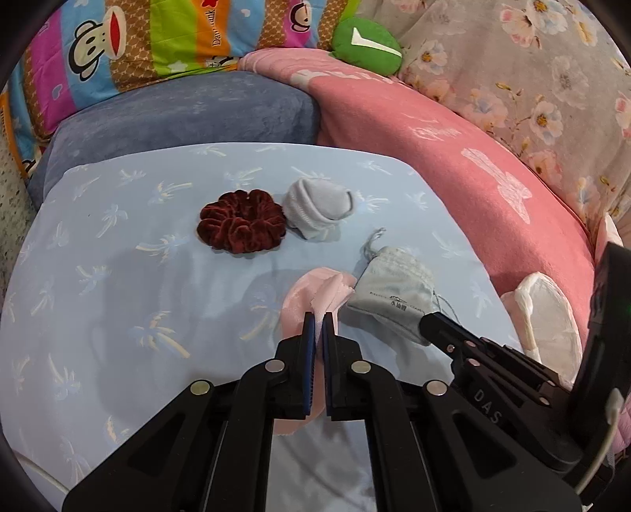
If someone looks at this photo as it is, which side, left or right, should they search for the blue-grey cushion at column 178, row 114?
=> left
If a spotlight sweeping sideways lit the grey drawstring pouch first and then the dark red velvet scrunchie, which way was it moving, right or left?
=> left
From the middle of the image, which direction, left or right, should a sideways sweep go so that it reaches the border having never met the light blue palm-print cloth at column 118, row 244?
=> right
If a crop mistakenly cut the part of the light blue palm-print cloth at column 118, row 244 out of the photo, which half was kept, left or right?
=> right
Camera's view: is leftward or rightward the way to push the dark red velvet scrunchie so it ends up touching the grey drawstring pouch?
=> rightward
